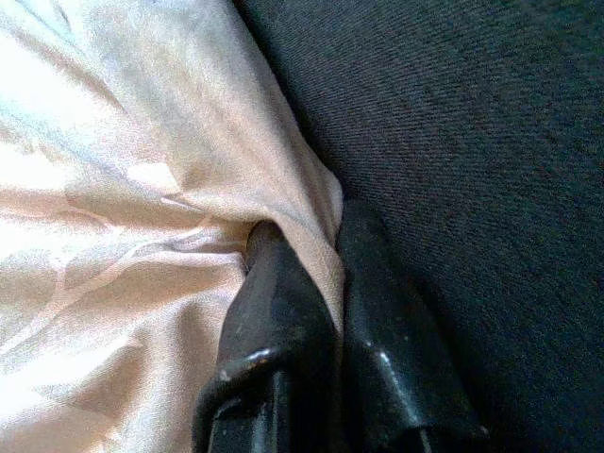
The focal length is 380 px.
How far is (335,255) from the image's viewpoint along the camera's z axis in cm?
6.4

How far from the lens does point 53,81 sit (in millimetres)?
104

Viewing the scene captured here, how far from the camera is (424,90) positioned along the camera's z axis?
7.8cm

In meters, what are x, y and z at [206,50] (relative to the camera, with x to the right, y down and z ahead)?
(-0.021, -0.037, 0.082)

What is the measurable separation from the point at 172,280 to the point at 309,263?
44 mm

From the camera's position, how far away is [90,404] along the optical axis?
0.082 meters

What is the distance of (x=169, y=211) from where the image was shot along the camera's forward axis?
0.302 ft

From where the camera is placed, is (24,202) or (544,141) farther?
(24,202)

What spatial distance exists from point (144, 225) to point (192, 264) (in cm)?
1.6

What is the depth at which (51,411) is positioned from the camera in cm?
8.2

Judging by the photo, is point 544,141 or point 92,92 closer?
point 544,141

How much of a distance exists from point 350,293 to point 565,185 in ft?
0.141

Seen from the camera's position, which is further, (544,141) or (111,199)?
(111,199)

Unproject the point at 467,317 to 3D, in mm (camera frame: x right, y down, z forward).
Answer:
(36, 21, 84)

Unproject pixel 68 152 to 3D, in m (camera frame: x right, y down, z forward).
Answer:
(-0.061, -0.018, 0.100)

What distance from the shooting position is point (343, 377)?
58 millimetres

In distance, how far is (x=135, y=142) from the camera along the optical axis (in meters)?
0.093

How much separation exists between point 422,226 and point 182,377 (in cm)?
6.1

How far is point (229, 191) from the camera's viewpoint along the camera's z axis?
83mm

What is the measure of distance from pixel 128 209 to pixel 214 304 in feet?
0.104

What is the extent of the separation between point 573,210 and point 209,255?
0.242 feet
